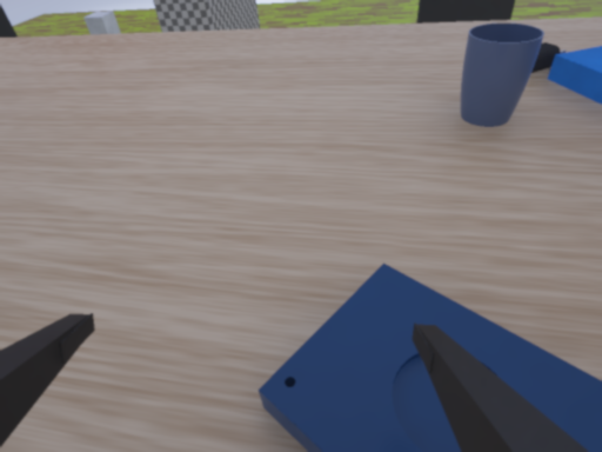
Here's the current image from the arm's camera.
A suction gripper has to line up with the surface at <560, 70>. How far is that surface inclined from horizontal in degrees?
90
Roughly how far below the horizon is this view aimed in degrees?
41
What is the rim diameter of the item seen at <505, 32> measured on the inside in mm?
50
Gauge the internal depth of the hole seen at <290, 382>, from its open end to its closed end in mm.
4
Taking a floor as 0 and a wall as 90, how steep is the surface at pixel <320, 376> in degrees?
0
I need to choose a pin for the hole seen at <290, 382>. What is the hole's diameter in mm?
4
